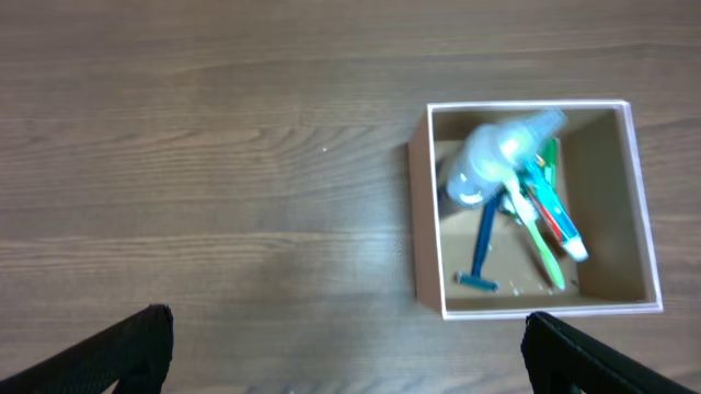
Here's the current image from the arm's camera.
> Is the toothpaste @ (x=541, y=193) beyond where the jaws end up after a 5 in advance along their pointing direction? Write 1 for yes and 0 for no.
1
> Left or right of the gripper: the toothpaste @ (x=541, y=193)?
right
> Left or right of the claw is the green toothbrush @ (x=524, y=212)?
right
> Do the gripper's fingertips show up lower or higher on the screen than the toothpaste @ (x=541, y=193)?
lower
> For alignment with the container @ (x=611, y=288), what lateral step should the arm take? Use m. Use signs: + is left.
-0.257
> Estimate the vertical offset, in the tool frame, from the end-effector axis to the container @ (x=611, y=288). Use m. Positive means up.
-0.161
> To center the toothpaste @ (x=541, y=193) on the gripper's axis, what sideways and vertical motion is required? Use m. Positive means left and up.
-0.195, -0.084
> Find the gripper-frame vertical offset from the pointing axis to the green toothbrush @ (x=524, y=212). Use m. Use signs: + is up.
-0.108
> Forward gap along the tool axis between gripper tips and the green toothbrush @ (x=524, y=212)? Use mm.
261
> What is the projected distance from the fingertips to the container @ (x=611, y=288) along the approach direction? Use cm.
20.3
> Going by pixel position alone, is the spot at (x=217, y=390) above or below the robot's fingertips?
below
